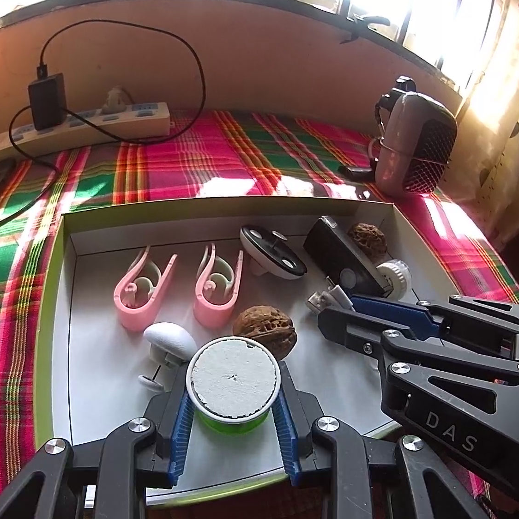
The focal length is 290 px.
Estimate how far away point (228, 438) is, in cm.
11.5
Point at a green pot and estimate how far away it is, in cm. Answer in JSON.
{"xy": [232, 422], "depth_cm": 9.0}
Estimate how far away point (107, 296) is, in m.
0.149
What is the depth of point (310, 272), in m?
0.182
